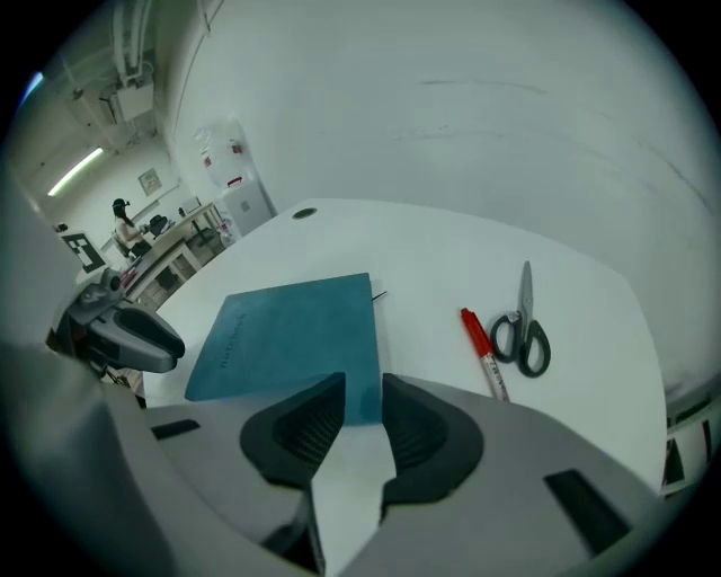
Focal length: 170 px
Of the spot at pixel (372, 383) and the spot at pixel (473, 266), the more remote from the camera is the spot at pixel (473, 266).
The spot at pixel (305, 336) appears at a camera distance of 15.4cm.
Taking the spot at pixel (484, 278) as the reference, the spot at pixel (464, 145) is farther away by 15.1cm.
